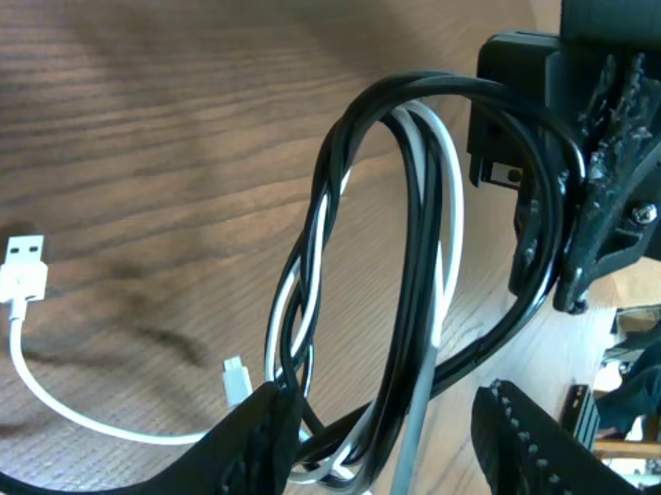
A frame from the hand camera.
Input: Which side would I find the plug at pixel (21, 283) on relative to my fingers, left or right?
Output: Left
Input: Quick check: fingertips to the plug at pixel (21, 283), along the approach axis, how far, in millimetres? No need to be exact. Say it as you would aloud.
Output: Eighty-one millimetres
